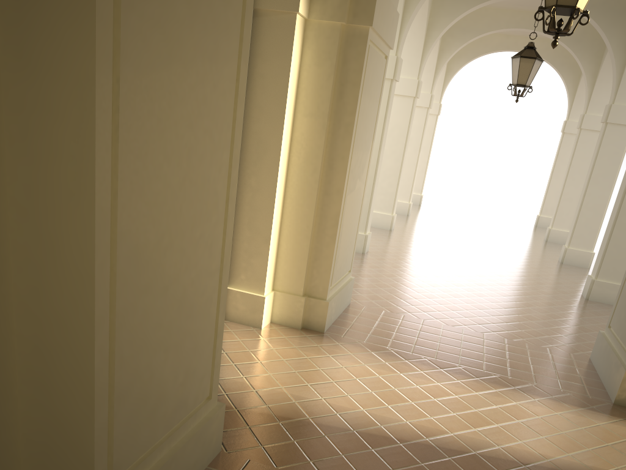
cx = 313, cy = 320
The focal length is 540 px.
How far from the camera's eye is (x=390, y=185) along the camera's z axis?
1502 centimetres

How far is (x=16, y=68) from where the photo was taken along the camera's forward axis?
2.15 metres

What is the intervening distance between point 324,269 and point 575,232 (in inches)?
394

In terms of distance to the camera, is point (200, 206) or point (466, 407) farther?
point (466, 407)

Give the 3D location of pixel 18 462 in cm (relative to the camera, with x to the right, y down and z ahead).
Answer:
(-154, 74, 279)

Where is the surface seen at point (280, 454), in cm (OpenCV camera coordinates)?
(-26, 107, 430)

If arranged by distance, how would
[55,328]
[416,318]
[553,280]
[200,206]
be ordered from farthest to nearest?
1. [553,280]
2. [416,318]
3. [200,206]
4. [55,328]

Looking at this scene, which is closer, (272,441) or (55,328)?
(55,328)

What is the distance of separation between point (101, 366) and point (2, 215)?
0.79 meters

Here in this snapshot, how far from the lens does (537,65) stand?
27.5ft

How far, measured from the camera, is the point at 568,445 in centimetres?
510

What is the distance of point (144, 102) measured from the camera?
238 cm

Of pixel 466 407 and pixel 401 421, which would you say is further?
pixel 466 407

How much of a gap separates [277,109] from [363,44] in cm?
117

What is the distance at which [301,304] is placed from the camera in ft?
22.5

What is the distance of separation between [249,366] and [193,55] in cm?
354

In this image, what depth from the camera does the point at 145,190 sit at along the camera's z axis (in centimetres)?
254

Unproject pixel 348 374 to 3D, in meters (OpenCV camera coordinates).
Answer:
(0.39, 0.59, 5.90)

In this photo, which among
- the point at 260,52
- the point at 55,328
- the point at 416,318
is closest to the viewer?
the point at 55,328

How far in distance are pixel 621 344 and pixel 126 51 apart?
6.47m

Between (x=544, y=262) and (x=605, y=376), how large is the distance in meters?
8.12

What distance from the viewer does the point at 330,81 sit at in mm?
6000

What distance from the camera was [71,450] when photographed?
2.68 meters
